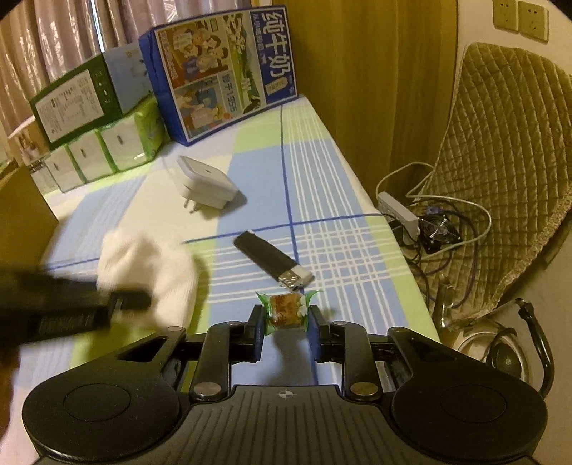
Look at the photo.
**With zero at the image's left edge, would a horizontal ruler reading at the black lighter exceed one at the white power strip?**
no

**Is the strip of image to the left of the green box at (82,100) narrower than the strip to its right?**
yes

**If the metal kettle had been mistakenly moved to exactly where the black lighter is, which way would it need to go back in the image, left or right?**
right

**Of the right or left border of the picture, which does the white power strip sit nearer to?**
right

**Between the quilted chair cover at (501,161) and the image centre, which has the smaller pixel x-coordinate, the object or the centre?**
the centre

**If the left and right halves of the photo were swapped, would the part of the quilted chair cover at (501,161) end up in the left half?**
yes

